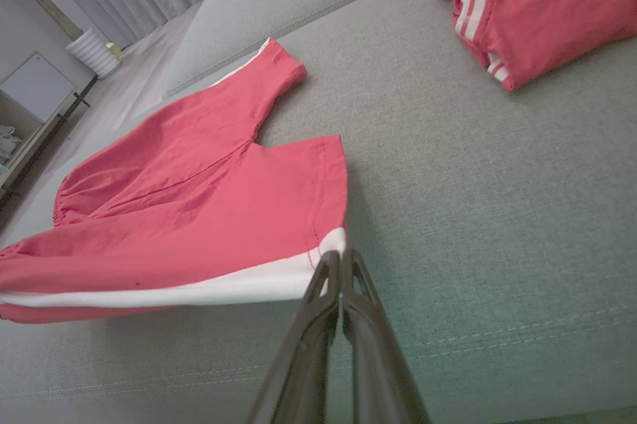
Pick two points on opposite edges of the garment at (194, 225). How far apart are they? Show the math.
True size: about 24.6 cm
Edges: (44, 322), (335, 135)
Apparent size = sqrt((335 - 44)^2 + (322 - 135)^2) = 346 px
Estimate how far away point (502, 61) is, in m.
0.198
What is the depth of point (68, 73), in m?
2.608
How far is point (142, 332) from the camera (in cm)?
23.8
